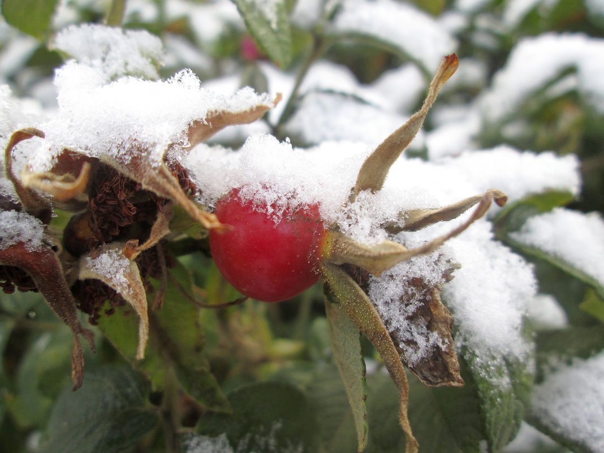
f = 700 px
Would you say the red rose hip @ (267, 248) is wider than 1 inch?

no

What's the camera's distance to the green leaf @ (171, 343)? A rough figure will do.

4 inches

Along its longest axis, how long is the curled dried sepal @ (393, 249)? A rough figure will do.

1 inch

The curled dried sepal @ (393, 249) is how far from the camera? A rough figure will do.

3 inches

